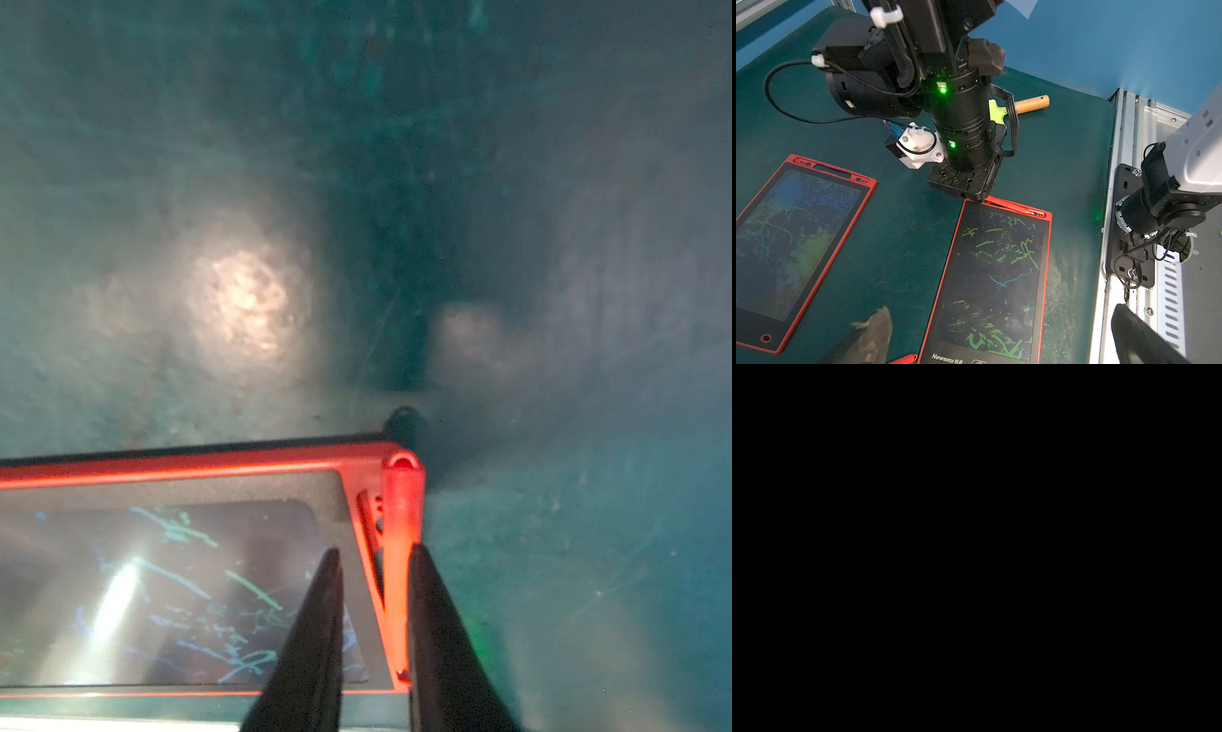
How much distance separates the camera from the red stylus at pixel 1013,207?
Around 356mm.
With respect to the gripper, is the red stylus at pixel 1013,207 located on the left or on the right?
Right.
